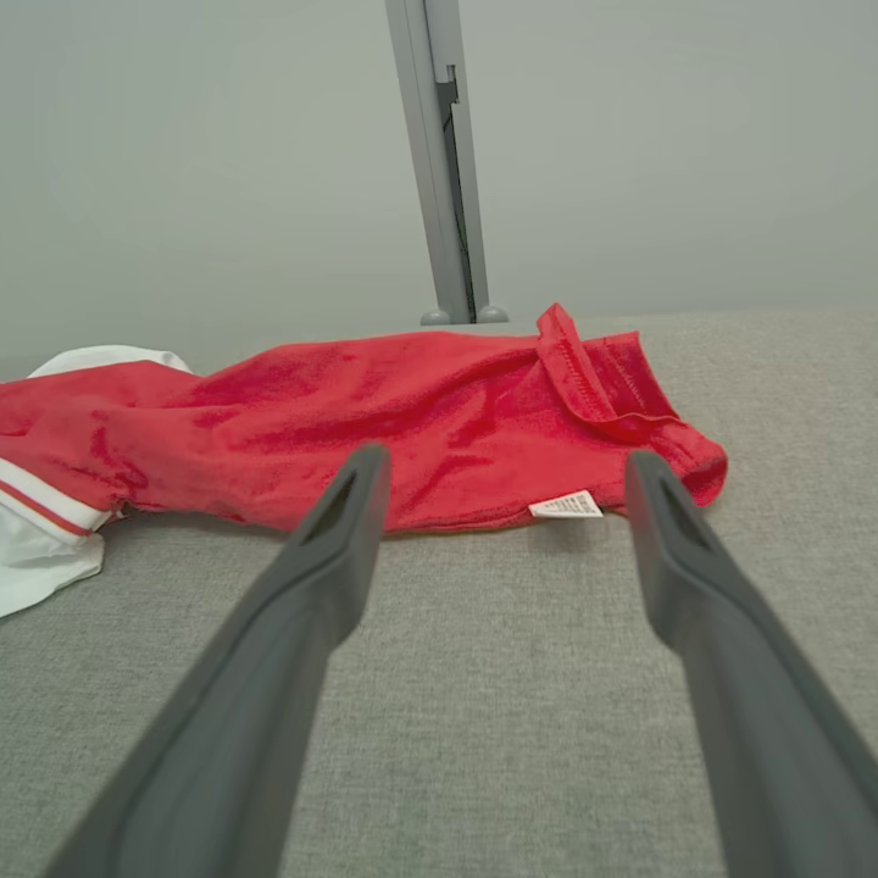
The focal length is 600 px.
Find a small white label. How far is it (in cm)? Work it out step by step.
Position in the image: (567, 507)
Endpoints: (533, 504), (595, 504)
Apparent size = 595 - 533 = 62 px
Real size: about 2.6 cm
Depth = focal length * real size / apparent size = 600 * 2.6 / 62 = 25.2 cm
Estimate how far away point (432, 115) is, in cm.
60.7
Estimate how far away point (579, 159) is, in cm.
61.2
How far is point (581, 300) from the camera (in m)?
0.71
